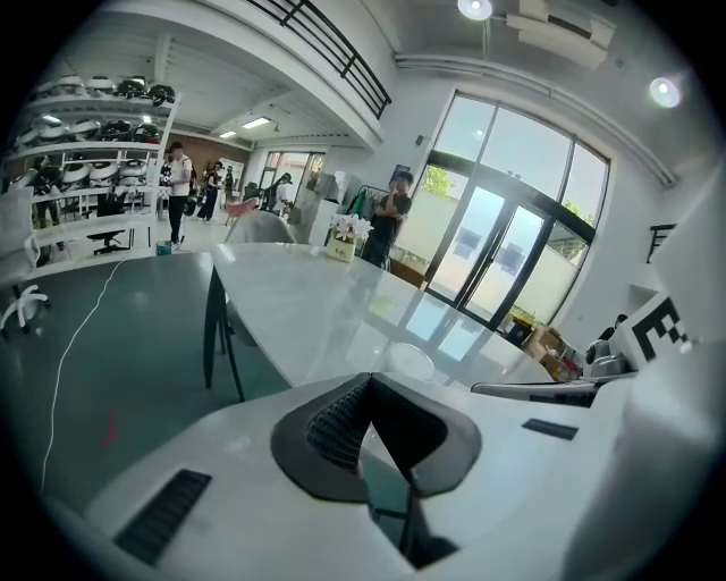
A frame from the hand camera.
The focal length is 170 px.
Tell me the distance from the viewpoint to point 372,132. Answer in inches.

100.2 inches.

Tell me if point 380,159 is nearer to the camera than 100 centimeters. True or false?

False.

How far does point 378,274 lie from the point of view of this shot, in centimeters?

70.6 centimeters.

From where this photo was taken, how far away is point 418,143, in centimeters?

250.6 centimeters.

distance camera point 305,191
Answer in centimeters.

324.7 centimeters.

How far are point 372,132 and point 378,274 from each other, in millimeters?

3437 millimeters.

